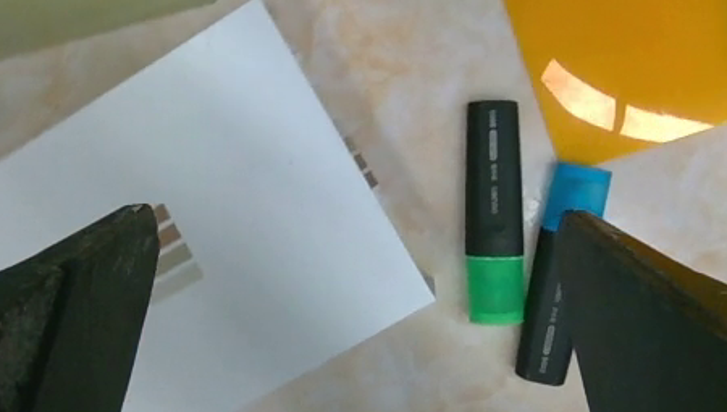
In camera coordinates, the spot at (123,359) has a depth of thirteen centimetres.
The spot at (7,390) has a depth from the camera of nine centimetres.
The z-distance from the camera to the spot at (438,322) is thirty-five centimetres.
